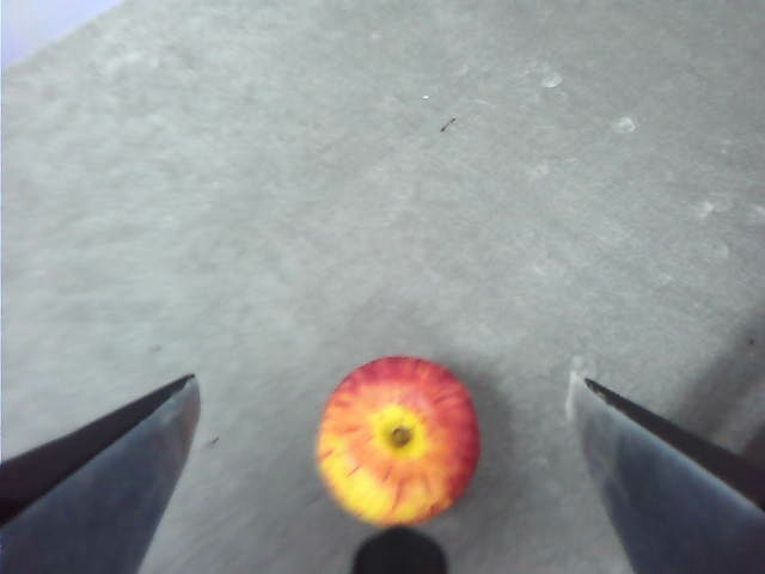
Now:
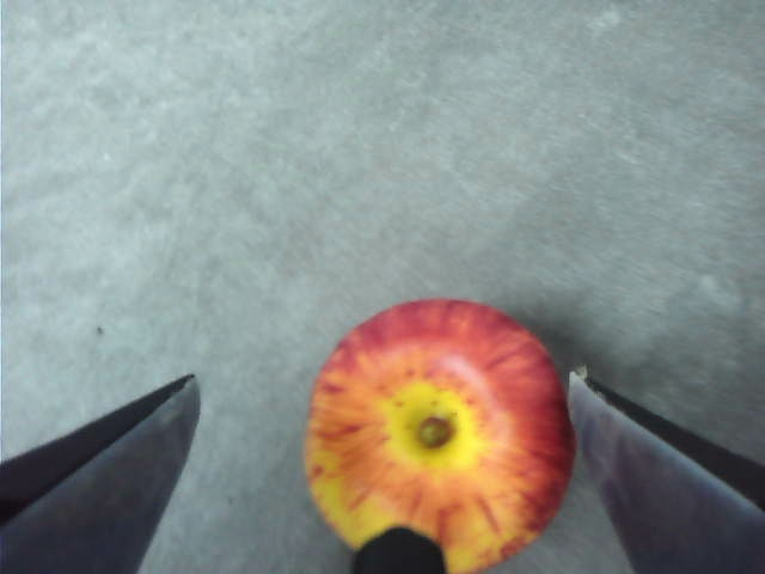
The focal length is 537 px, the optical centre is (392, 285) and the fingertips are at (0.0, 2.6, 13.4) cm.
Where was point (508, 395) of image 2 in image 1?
[445, 419]
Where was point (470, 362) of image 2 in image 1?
[425, 398]
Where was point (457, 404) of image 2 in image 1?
[415, 421]
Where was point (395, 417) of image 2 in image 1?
[379, 425]
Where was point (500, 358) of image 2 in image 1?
[443, 397]
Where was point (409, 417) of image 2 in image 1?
[387, 426]
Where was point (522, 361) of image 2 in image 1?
[455, 400]
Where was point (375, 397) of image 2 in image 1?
[368, 412]
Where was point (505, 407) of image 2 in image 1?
[442, 425]
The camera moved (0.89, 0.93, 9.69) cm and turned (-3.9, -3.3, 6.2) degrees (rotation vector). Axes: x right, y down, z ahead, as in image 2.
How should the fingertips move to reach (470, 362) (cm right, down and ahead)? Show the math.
Same point in image 1: (425, 398)
Lens distortion: small, but the parallax is too slight for a reliable depth
Depth by eye ≈ 12.9 cm
Right of the camera = (x - centre x) * depth / focal length = (470 - 392) * 12.9 / 537 = 1.9 cm
Down from the camera = (y - centre y) * depth / focal length = (362 - 285) * 12.9 / 537 = 1.8 cm
From the fingertips = (right, down, depth) - fingertips = (1.9, 1.8, 12.9) - (0.0, 2.6, 13.4) = (1.9, -0.8, -0.5) cm
Would closing now pinch that exact spot? yes
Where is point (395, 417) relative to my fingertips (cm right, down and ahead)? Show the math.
Same point in image 1: (379, 425)
Lens distortion: small, but the parallax is too slight for a reliable depth
Depth by eye ≈ 12.9 cm
Right of the camera = (x - centre x) * depth / focal length = (395 - 392) * 12.9 / 537 = 0.1 cm
Down from the camera = (y - centre y) * depth / focal length = (417 - 285) * 12.9 / 537 = 3.2 cm
From the fingertips = (right, down, depth) - fingertips = (0.1, 3.2, 12.9) - (0.0, 2.6, 13.4) = (0.1, 0.6, -0.5) cm
Would closing now pinch that exact spot? yes
